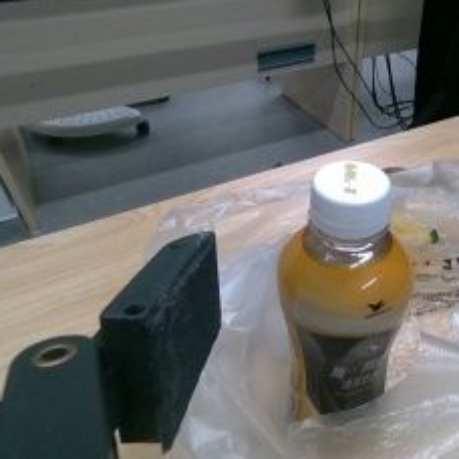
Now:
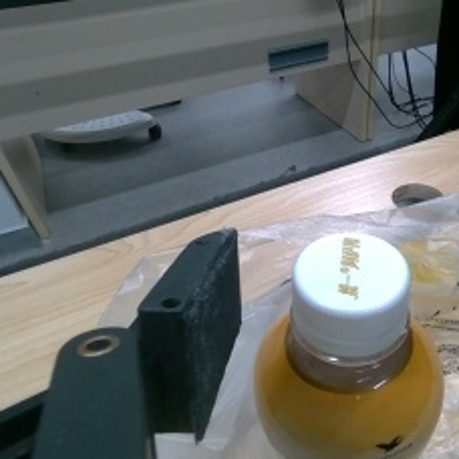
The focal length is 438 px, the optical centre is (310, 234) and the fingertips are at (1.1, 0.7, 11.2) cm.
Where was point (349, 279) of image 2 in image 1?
[350, 185]
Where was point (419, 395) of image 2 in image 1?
[397, 278]
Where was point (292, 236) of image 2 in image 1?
[295, 195]
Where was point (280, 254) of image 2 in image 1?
[283, 214]
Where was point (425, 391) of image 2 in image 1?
[400, 274]
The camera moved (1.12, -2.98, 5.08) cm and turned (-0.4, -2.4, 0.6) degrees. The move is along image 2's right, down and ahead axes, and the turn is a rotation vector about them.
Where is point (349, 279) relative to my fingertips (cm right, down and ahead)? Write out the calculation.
Match in image 1: (350, 185)
Lens distortion: small
Without the rotation = (350, 185) rotated by (0.4, 2.4, -0.6) degrees = (368, 181)
Shift in y = 181 - 279 = -98 px
Pixels from centre = 181 - 234 = -53 px
Depth = (focal length * move down - pixels from centre * move ahead) / shift = (438 * (-2.98) - (-53) * 5.08) / (-98) = (-1305.24 - (-269.24)) / (-98) = -1036 / (-98) = 10.6 cm
Right of the camera = (x - centre x) * depth / focal length = (349 - 310) * 10.6 / 438 = 0.9 cm
Down from the camera = (y - centre y) * depth / focal length = (279 - 234) * 10.6 / 438 = 1.1 cm
From the fingertips = (right, down, depth) - fingertips = (0.9, 1.1, 10.6) - (1.1, 0.7, 11.2) = (-0.2, 0.4, -0.6) cm
Would closing now pinch that exact spot? yes
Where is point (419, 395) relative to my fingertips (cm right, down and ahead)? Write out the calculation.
Match in image 1: (397, 278)
Lens distortion: small
Without the rotation = (397, 278) rotated by (0.4, 2.4, -0.6) degrees = (417, 274)
Shift in y = 274 - 395 = -121 px
Pixels from centre = 274 - 234 = 40 px
Depth = (focal length * move down - pixels from centre * move ahead) / shift = (438 * (-2.98) - 40 * 5.08) / (-121) = (-1305.24 - 203.2) / (-121) = -1508.44 / (-121) = 12.5 cm
Right of the camera = (x - centre x) * depth / focal length = (419 - 310) * 12.5 / 438 = 3.1 cm
Down from the camera = (y - centre y) * depth / focal length = (395 - 234) * 12.5 / 438 = 4.6 cm
From the fingertips = (right, down, depth) - fingertips = (3.1, 4.6, 12.5) - (1.1, 0.7, 11.2) = (2.0, 3.9, 1.3) cm
Would closing now pinch that exact spot? no
